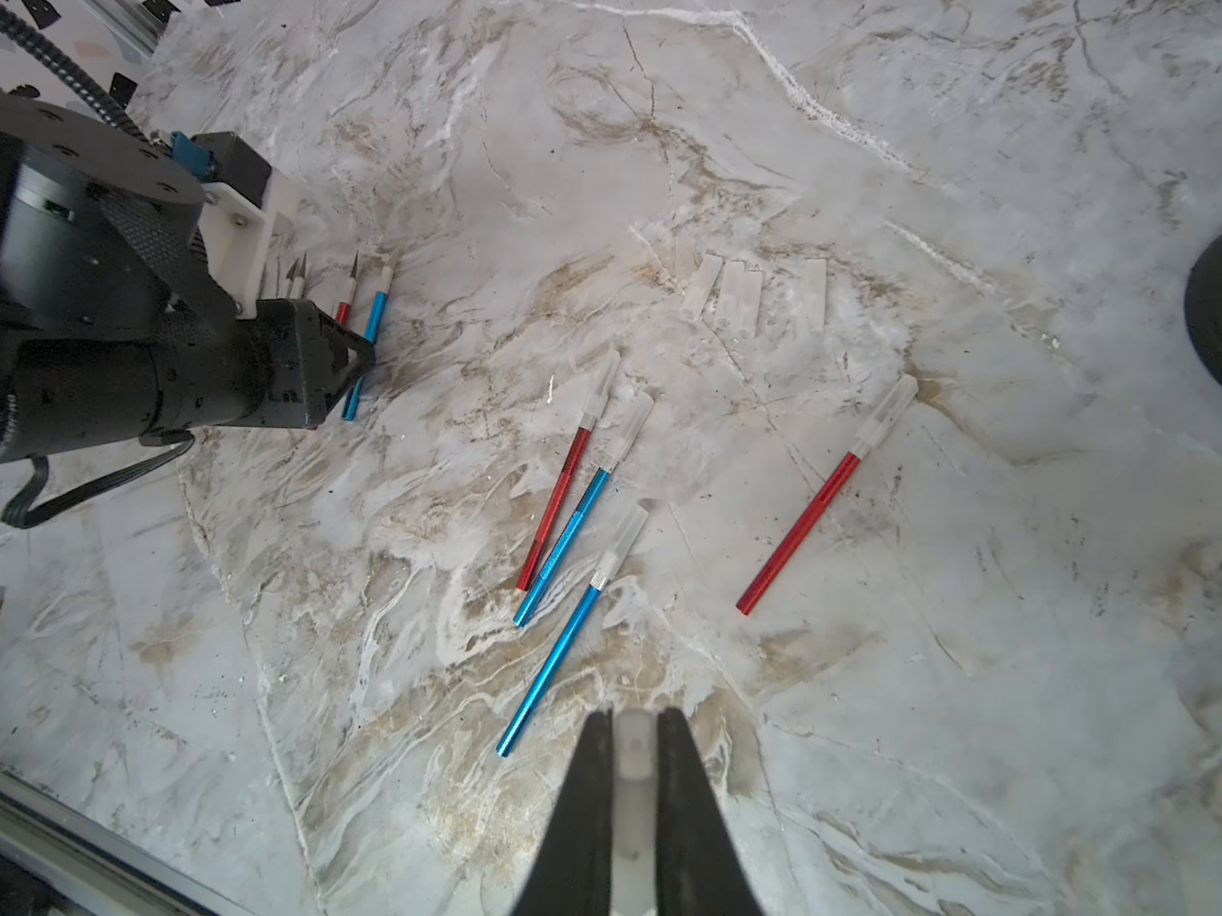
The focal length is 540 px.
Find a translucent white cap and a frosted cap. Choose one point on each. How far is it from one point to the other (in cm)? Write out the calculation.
Translucent white cap: pixel (873, 431), depth ≈ 27.4 cm
Frosted cap: pixel (596, 398), depth ≈ 32.6 cm
Difference across the image ≈ 14.7 cm
Depth difference = 32.6 - 27.4 = 5.2 cm
Total distance = sqrt(difference across the image^2 + depth difference^2) = sqrt(14.7^2 + 5.2^2) = 15.6 cm
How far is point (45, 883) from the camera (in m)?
0.347
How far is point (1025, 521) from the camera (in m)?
0.252
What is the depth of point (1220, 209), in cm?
26.6
